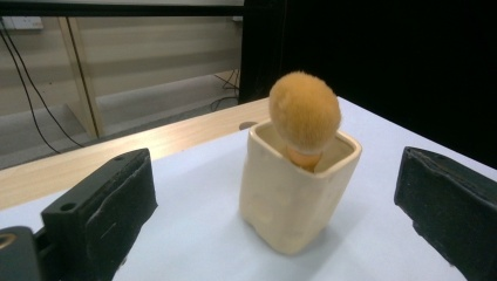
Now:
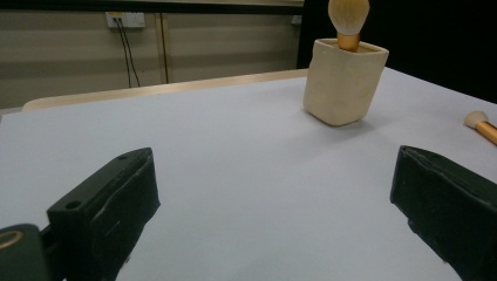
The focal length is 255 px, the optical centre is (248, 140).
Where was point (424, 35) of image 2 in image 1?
[373, 51]
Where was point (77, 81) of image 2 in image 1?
out of view
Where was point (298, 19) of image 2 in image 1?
[239, 18]
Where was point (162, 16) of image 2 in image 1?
[67, 14]
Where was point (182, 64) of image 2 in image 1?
[103, 72]
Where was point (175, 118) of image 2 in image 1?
out of view
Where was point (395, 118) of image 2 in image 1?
[364, 208]
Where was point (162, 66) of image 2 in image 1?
[77, 75]
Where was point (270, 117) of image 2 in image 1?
[188, 247]
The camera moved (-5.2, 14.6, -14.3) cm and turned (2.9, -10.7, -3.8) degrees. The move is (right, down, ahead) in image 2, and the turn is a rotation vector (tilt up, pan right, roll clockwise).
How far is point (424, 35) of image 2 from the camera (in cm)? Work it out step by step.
Same point in image 1: (373, 51)
Lens distortion: small
Without the rotation = (373, 51) rotated by (-2.9, 10.7, 3.8) degrees = (442, 66)
Parallax in y = 66 − 35 = 31 px
Pixels from centre = 66 − 140 = -74 px
Depth = (focal length × move down − pixels from centre × move ahead) / parallax = (255 × 14.6 − (-74) × (-14.3)) / 31 = (3723 − 1058.2) / 31 = 2664.8 / 31 = 86.0 cm
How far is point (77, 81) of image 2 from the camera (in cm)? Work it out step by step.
Same point in image 1: out of view, so can't triangulate
Estimated depth ≈ 127.8 cm
